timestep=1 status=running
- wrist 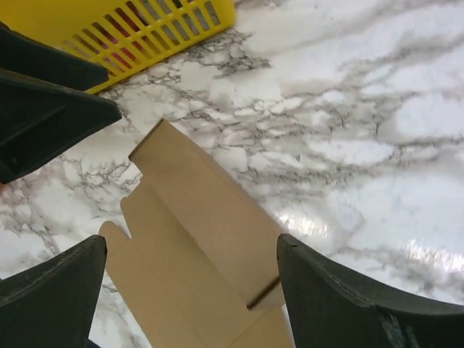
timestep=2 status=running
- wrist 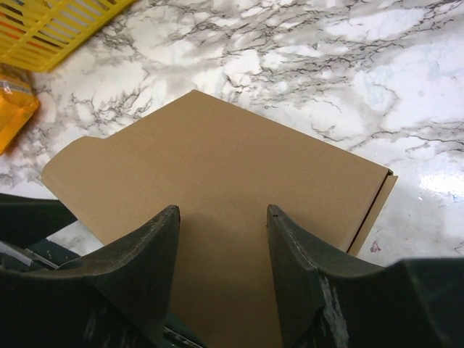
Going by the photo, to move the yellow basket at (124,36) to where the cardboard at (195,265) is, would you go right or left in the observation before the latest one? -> right
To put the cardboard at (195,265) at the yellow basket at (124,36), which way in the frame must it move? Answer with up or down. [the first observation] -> up
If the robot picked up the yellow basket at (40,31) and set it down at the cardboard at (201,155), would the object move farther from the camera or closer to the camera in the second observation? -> closer
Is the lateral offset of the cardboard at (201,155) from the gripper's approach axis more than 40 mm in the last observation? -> nope
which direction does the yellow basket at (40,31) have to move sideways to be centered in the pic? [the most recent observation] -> right
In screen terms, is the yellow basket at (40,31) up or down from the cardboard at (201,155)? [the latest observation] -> up
